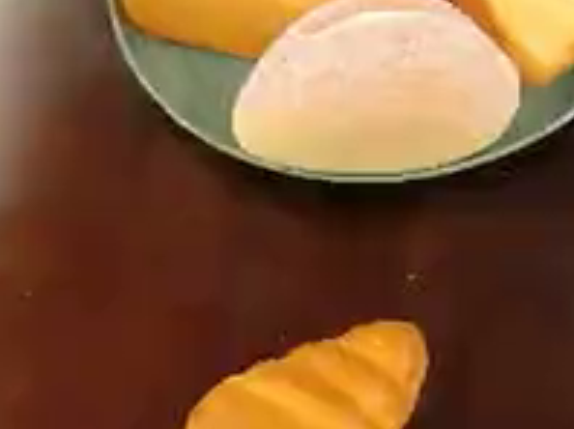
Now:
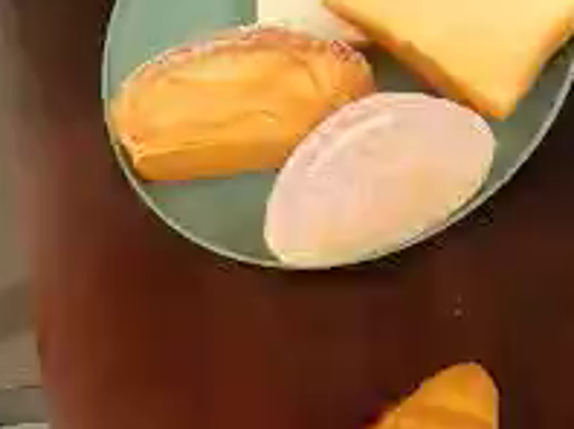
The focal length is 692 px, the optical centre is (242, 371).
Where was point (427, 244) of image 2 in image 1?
[405, 192]
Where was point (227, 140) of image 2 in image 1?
out of view
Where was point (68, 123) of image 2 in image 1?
out of view
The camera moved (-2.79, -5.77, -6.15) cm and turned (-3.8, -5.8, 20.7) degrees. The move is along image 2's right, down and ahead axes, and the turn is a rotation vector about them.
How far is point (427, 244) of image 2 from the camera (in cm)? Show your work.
Match in image 1: (405, 192)
Lens distortion: small
With the camera's turn undone = (405, 192) rotated by (3.8, 5.8, -20.7) degrees = (397, 76)
Parallax in y = 76 - 244 = -168 px
Pixels from centre = 76 - 371 = -295 px
Depth = (focal length * move down - pixels from centre * move ahead) / parallax = (692 * (-5.77) - (-295) * (-6.15)) / (-168) = (-3992.84 - 1814.25) / (-168) = -5807.09 / (-168) = 34.6 cm
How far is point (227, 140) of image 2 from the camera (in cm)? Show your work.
Match in image 1: out of view, so can't triangulate
Depth by eye ≈ 34.0 cm
